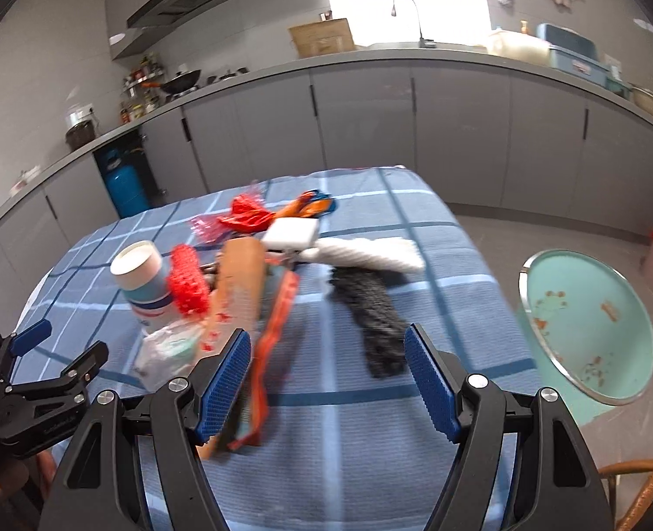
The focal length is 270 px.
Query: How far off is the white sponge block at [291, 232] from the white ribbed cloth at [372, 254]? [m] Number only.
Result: 0.113
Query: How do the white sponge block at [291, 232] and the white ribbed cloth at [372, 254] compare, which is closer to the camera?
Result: white ribbed cloth
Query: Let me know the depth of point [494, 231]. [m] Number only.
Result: 1.076
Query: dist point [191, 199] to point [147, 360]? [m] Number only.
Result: 0.429
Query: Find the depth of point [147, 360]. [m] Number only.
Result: 0.171
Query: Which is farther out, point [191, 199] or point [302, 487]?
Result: point [191, 199]
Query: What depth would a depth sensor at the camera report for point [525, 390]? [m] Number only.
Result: 0.145
